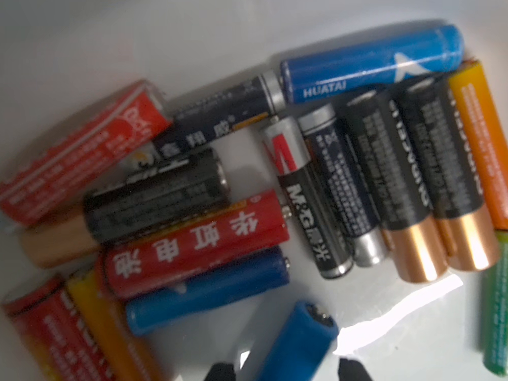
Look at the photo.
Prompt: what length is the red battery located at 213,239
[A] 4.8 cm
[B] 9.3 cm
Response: [A] 4.8 cm

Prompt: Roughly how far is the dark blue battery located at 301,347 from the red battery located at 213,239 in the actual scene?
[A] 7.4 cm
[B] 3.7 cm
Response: [B] 3.7 cm

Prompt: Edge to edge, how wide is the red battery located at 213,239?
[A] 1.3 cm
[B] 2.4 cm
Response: [A] 1.3 cm

